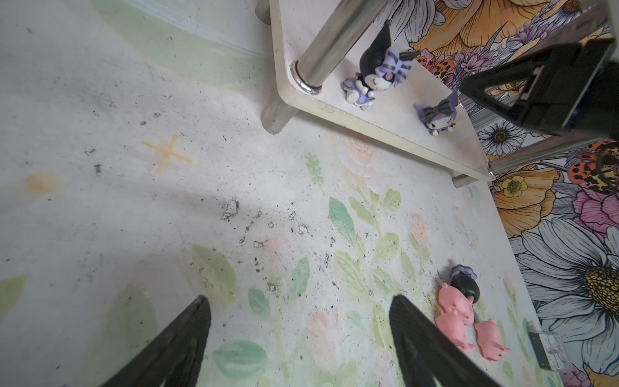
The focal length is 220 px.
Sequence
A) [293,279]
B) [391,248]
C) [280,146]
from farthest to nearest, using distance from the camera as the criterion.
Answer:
[391,248] > [280,146] > [293,279]

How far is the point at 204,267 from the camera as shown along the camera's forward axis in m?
0.148

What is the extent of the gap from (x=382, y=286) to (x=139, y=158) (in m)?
0.253

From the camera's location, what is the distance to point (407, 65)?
17.6 centimetres

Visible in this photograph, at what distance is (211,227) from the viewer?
159 mm

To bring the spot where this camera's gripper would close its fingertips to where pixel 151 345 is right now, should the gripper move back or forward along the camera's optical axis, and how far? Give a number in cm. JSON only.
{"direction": "back", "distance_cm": 2.6}

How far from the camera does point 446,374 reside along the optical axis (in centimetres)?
6.3

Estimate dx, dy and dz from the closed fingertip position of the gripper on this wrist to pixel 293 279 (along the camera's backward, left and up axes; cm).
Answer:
(-8.9, 0.6, -2.3)

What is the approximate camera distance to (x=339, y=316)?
19.6 cm

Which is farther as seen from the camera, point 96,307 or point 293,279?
point 293,279

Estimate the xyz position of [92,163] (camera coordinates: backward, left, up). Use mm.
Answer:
(-132, 128, 13)

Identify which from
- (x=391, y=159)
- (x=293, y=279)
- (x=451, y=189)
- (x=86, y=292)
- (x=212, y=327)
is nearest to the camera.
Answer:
(x=86, y=292)

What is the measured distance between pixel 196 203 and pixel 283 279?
3.49 inches

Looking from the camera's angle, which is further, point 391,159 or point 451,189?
point 451,189

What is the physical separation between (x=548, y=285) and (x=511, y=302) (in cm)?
24.4

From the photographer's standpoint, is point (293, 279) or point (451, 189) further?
point (451, 189)

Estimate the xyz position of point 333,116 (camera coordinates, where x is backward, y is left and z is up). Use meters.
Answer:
(-0.197, -0.029, 0.059)

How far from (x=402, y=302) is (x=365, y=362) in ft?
0.486

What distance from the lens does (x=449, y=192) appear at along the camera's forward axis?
0.450m

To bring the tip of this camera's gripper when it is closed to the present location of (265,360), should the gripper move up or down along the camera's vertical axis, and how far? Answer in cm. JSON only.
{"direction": "down", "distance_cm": 6.2}

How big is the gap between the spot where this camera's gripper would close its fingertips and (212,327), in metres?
0.080

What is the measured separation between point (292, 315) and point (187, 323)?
11.1cm

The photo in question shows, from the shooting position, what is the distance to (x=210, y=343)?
0.136 m

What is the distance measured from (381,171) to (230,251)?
245 millimetres

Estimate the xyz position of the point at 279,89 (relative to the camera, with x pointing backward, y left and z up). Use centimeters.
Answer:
(-17.4, 1.8, 7.2)

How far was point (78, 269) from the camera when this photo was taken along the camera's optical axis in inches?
4.51

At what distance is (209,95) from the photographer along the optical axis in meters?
0.196
